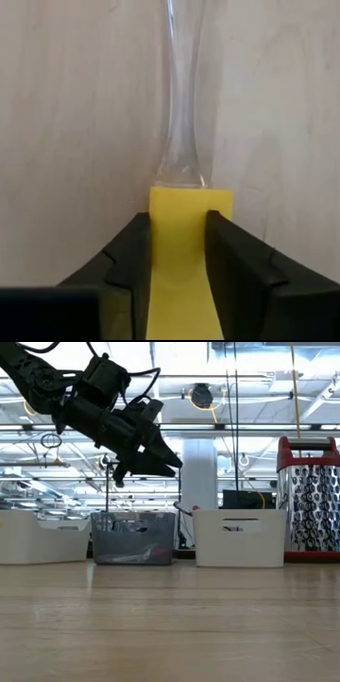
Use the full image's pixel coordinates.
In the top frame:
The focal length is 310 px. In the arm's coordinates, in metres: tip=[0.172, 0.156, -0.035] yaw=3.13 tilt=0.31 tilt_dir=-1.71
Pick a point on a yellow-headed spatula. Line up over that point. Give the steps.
Yellow-headed spatula: at (179, 205)
Where the gripper would land: (175, 223)
Offset right in the picture ≈ -0.001 m
Offset up in the picture ≈ 0.010 m
Picture right, in the arm's axes = (cos(yaw), sin(yaw)) = (cos(3.13), sin(3.13)) = (-1.000, 0.012)
Picture up, in the arm's axes = (-sin(yaw), cos(yaw)) = (-0.012, -1.000)
Move = offset right · picture right + offset up · picture up = -0.001 · (-1.000, 0.012) + 0.010 · (-0.012, -1.000) = (0.001, -0.010) m
New position = tip + move = (0.172, 0.156) + (0.001, -0.010) = (0.173, 0.146) m
Distance to move = √(0.001² + (-0.010)²) = 0.010 m
Already lined up (within 0.02 m)? 0.010 < 0.02, so yes
